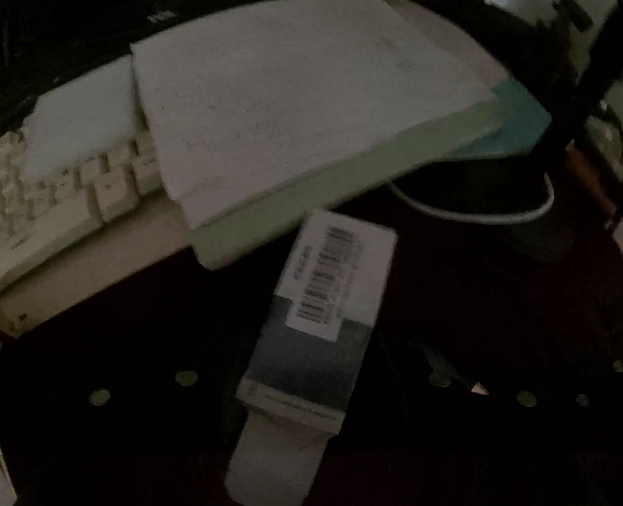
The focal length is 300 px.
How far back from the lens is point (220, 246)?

Approx. 4.3in.

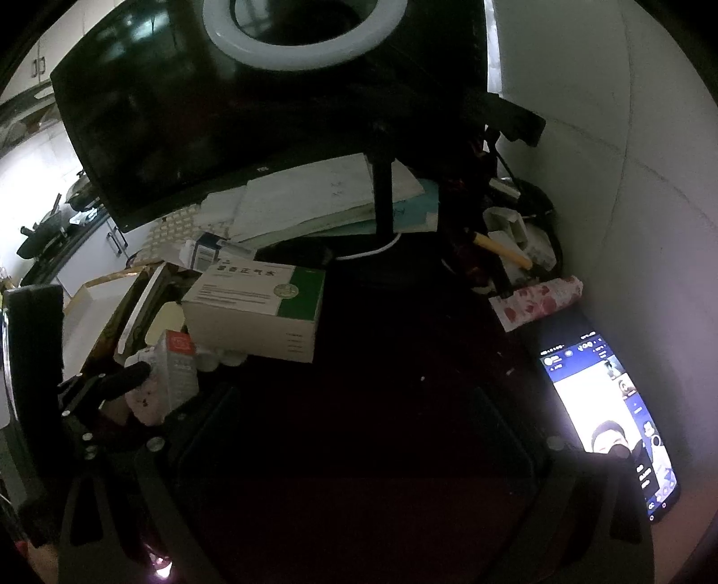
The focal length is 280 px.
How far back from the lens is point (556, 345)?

Approx. 6.9in.

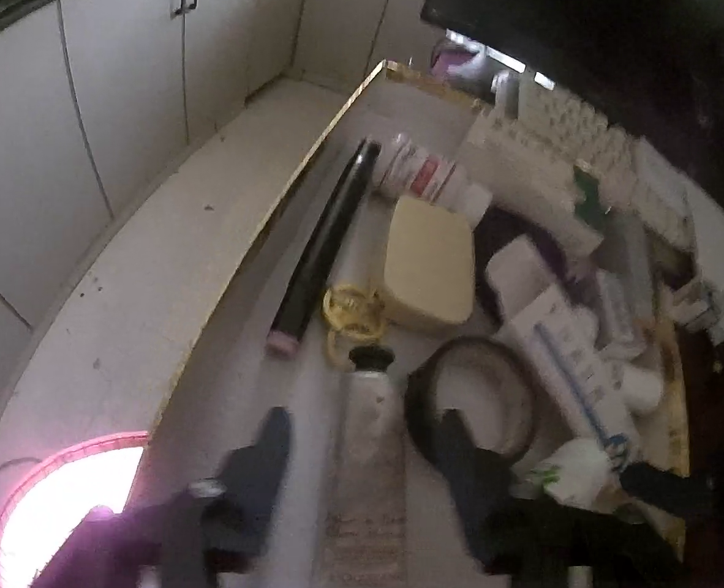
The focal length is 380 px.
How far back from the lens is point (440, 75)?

Approx. 13.4in.

